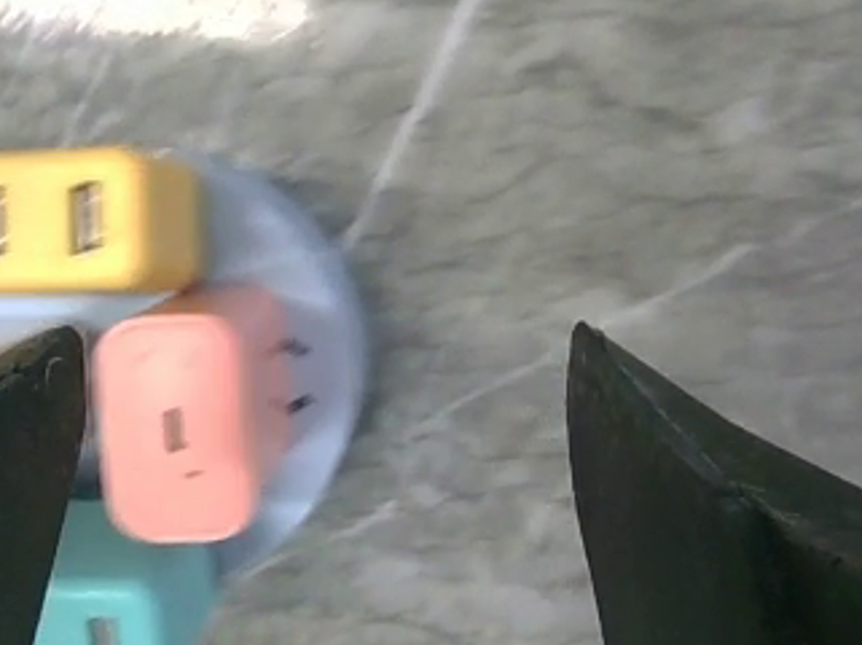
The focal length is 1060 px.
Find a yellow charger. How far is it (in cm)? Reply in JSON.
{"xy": [33, 219], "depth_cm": 18.8}
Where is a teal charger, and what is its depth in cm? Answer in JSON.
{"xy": [130, 603], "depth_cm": 19.2}
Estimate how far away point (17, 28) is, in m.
0.264
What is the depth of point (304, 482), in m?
0.236
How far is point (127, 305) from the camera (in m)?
0.205
